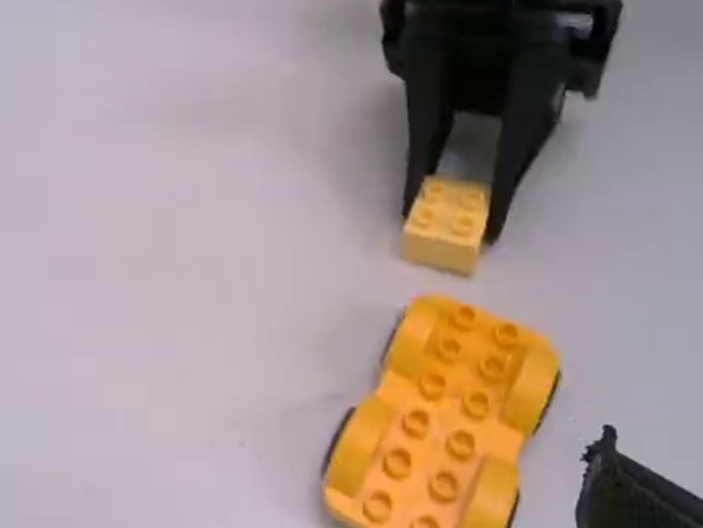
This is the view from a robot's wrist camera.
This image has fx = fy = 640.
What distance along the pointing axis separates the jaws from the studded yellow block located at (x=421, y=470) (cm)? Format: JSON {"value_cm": 8.5}
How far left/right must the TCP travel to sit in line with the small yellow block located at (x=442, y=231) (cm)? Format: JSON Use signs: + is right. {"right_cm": 7.5}
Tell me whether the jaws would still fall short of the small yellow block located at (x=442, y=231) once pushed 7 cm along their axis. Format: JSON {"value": true}
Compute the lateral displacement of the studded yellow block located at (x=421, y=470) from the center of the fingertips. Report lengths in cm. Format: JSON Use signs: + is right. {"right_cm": 5.0}
